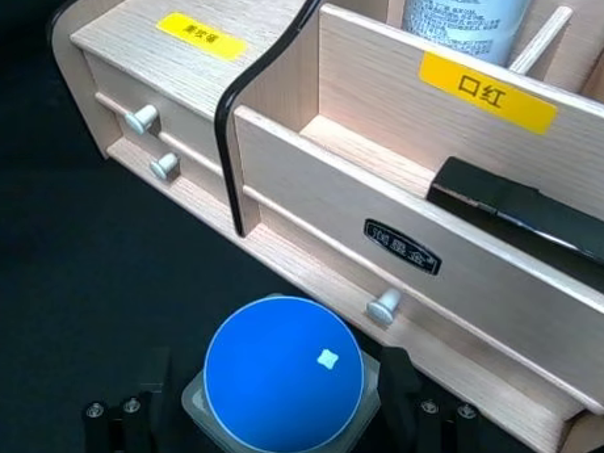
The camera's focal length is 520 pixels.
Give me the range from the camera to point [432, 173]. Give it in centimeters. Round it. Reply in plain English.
Relative to the camera, point [432, 173] sits at a depth of 23 centimeters.

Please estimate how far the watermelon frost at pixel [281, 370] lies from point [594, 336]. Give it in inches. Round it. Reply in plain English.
Straight-line distance, the watermelon frost at pixel [281, 370] to point [594, 336]: 4 inches.

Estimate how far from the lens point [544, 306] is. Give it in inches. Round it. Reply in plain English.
Seen from the camera, point [544, 306] lies at a depth of 6 inches.

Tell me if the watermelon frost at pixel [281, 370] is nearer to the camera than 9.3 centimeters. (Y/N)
N.

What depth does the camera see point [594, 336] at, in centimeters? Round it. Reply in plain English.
From the lens, point [594, 336] is about 16 centimeters away.

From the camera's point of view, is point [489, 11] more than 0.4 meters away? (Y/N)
N.

